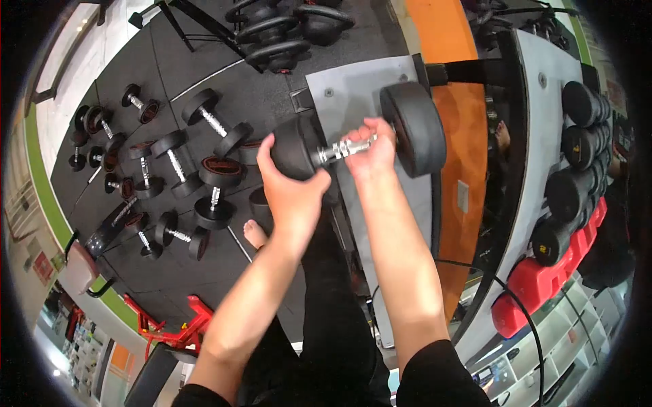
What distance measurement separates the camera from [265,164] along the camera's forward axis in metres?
0.289

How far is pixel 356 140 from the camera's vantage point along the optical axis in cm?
34.5

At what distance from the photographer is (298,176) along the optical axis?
0.980ft

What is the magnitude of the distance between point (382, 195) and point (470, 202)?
0.556m

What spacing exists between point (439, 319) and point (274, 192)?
28.9 cm

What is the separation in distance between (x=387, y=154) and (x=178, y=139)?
2.856ft

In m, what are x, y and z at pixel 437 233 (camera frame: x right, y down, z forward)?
(0.341, 0.084, 0.553)

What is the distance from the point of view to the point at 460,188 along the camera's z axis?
2.160 feet

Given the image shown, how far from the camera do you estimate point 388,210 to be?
0.281 m

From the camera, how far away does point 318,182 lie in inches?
11.60

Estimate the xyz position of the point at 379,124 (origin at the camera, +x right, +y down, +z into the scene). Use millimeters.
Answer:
(93, -133, 319)

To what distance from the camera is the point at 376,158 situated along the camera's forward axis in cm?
30.6

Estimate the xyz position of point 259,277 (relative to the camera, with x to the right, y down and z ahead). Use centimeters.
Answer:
(-8.0, 9.2, 24.4)

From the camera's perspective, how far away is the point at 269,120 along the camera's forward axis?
0.730 meters

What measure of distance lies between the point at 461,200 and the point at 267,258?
73.9 centimetres

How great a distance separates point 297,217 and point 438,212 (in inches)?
16.78

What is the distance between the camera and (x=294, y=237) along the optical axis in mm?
263

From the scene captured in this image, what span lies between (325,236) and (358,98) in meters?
0.347
